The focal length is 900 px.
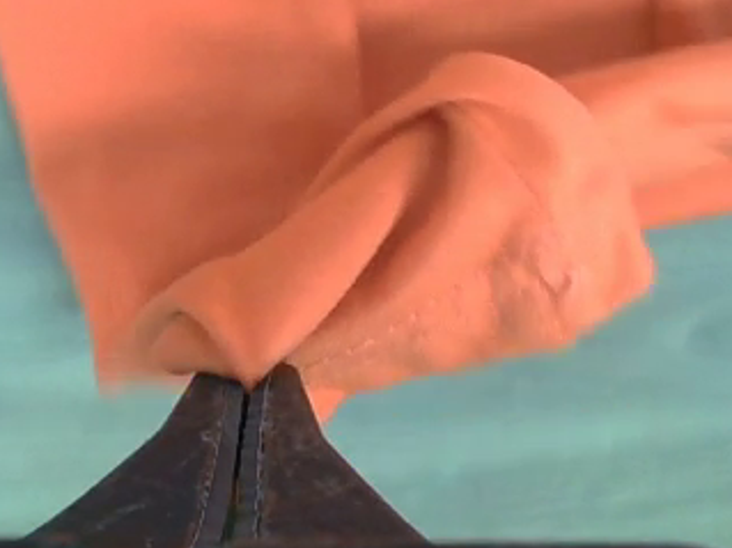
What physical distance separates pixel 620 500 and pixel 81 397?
0.200 meters

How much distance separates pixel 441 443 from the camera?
0.952ft

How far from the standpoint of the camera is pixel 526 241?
0.143 metres

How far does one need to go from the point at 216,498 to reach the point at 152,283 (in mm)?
137

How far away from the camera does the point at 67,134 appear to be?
0.203 metres

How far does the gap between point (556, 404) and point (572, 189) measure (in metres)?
0.167

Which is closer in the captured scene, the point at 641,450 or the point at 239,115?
the point at 239,115

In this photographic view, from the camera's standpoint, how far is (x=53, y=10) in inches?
7.51

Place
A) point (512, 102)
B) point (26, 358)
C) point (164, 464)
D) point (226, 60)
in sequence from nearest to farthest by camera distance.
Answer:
point (164, 464) < point (512, 102) < point (226, 60) < point (26, 358)

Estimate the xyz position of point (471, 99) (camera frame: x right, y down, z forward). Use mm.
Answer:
(18, -30, 159)

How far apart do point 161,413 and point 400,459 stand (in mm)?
81

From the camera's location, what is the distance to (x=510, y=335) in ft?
0.486

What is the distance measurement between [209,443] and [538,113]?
0.084 metres

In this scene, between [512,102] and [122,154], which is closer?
[512,102]

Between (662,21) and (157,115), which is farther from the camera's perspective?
(662,21)

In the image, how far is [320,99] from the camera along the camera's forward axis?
21.0 cm

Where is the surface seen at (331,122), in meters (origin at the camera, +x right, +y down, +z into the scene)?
(-0.008, -0.036, 0.212)

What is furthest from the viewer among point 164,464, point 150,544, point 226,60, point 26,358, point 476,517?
point 476,517

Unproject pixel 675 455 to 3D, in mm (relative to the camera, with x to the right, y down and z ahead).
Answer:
(111, 65, 333)

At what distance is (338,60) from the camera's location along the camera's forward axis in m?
0.209

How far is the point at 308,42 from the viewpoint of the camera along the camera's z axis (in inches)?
8.09

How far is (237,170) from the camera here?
0.213 metres
